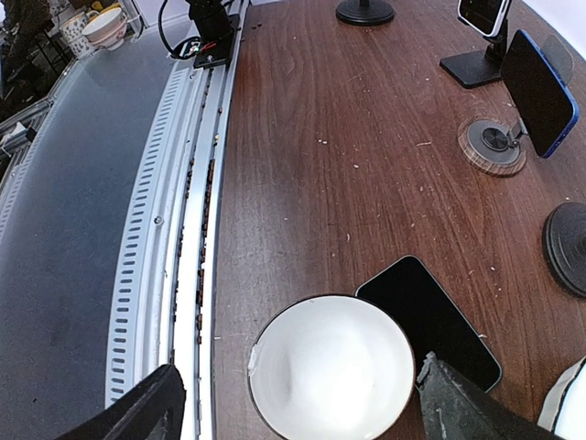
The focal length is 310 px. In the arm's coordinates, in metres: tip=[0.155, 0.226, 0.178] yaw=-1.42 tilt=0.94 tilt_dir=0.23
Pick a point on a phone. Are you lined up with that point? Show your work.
Phone: pixel (548, 109)
Going straight down, the gripper lands at: (323, 382)
Gap right in the picture ≈ 0.231 m
Gap up in the picture ≈ 0.194 m
Picture right, in the arm's axes = (cos(yaw), sin(yaw)) = (cos(-1.42), sin(-1.42)) = (0.150, -0.989)
Picture up, in the arm's axes = (-sin(yaw), cos(yaw)) = (0.989, 0.150)
Move = gap right × picture right + gap up × picture up = 0.231 × (0.150, -0.989) + 0.194 × (0.989, 0.150) = (0.227, -0.199) m
Target = tip + move = (0.155, 0.226) + (0.227, -0.199) = (0.382, 0.027) m
Length of the move = √(0.227² + (-0.199)²) = 0.302 m
Lined up (within 0.02 m)? 0.302 ≥ 0.02, so no
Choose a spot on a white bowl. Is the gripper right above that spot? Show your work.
White bowl: pixel (332, 364)
Going straight down, the gripper lands at: (323, 382)
Gap right in the picture ≈ 0.007 m
Gap up in the picture ≈ 0.013 m
Picture right, in the arm's axes = (cos(yaw), sin(yaw)) = (cos(-1.42), sin(-1.42)) = (0.150, -0.989)
Picture up, in the arm's axes = (-sin(yaw), cos(yaw)) = (0.989, 0.150)
Move = gap right × picture right + gap up × picture up = 0.007 × (0.150, -0.989) + 0.013 × (0.989, 0.150) = (0.014, -0.005) m
Target = tip + move = (0.155, 0.226) + (0.014, -0.005) = (0.169, 0.221) m
Length of the move = √(0.014² + (-0.005)²) = 0.015 m
Lined up (within 0.02 m)? 0.015 < 0.02, so yes
